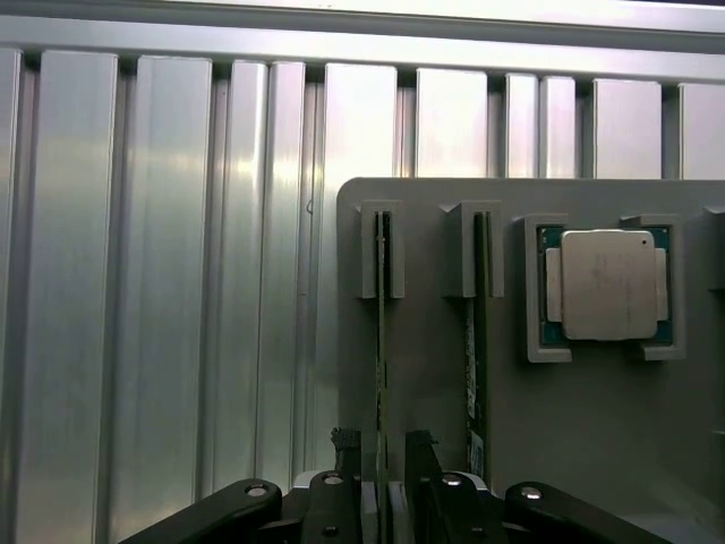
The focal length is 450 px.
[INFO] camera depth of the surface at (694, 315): 187 millimeters
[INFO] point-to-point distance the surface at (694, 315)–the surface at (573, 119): 99 millimeters
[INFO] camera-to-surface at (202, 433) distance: 185 millimeters
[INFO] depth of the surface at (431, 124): 193 millimeters
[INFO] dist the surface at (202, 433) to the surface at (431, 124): 163 millimeters
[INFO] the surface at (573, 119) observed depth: 197 millimeters
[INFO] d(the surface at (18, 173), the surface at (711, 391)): 306 millimeters
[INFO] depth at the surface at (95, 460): 180 millimeters
